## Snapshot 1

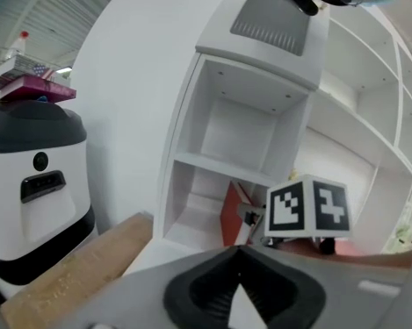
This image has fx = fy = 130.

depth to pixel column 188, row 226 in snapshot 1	42 cm
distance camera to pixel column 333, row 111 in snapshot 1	25 cm
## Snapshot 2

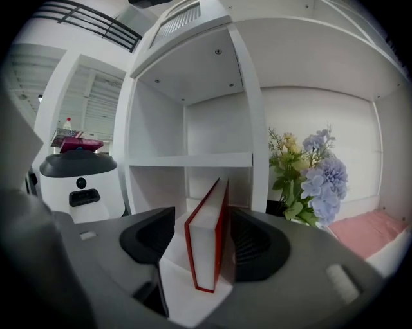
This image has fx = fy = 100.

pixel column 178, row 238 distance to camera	24 cm
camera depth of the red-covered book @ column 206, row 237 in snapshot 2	9 cm
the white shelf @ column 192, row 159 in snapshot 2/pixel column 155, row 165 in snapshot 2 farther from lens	pixel column 155, row 165 in snapshot 2
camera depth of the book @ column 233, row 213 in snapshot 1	36 cm
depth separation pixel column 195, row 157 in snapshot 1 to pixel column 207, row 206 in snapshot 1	20 cm
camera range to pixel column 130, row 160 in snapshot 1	58 cm
